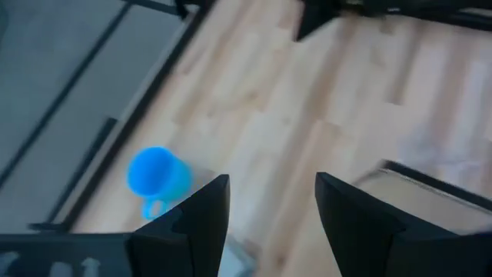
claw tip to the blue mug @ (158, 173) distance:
42.0 centimeters
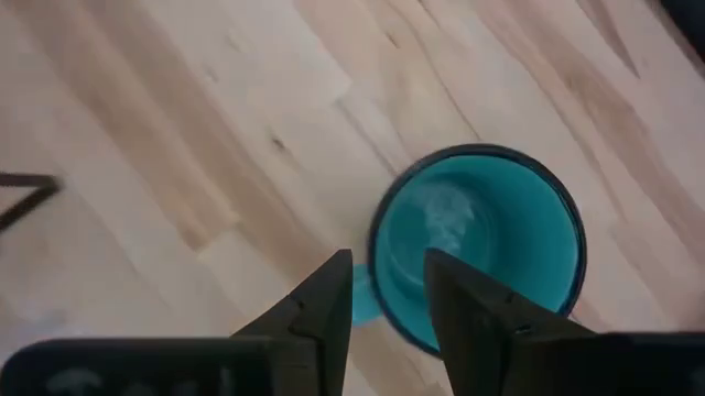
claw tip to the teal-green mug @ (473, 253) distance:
18.0 centimeters
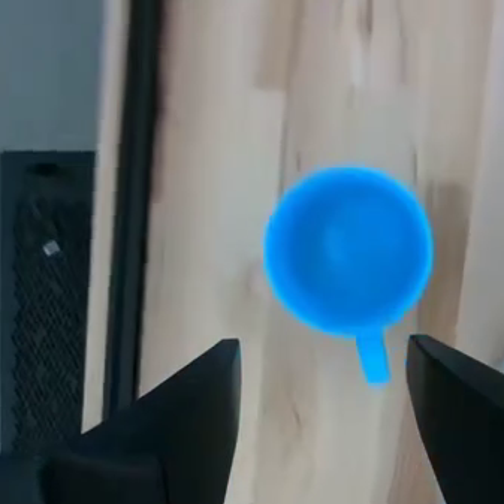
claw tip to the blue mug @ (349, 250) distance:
23.3 centimeters
